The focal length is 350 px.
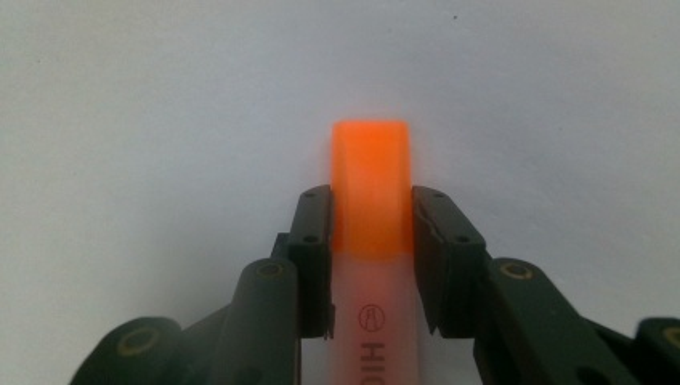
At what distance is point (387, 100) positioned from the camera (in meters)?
0.120

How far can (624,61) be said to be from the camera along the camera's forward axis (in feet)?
0.395

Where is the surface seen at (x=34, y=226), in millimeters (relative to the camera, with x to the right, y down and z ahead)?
(-101, 12, 115)

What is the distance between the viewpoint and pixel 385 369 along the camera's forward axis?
3.21 inches

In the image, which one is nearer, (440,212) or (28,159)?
(440,212)

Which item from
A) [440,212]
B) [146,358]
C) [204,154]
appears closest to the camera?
[146,358]

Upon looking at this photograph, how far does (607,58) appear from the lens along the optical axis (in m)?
0.121

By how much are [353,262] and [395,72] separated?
0.072 metres

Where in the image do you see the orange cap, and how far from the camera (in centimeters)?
(369,188), 8.4 centimeters

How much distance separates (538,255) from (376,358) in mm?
65

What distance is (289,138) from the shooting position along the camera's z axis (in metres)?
0.118

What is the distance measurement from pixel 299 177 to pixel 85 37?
0.310 ft

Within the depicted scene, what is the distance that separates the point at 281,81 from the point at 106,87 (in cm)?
6.2

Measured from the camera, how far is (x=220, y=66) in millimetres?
123

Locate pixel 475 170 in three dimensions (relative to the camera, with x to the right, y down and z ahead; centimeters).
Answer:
(4.5, -0.7, 11.6)

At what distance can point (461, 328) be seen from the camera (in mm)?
71

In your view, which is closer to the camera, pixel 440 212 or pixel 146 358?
pixel 146 358

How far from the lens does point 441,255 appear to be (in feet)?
0.227
